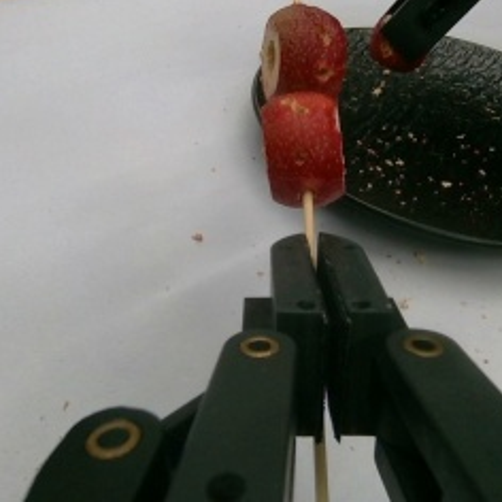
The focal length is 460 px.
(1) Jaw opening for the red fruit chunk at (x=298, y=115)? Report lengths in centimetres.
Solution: 1.7 centimetres
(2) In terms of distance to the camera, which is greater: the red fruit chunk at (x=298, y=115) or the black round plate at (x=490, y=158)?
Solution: The black round plate
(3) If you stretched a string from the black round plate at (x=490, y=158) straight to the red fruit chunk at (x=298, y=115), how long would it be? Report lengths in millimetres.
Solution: 185 millimetres
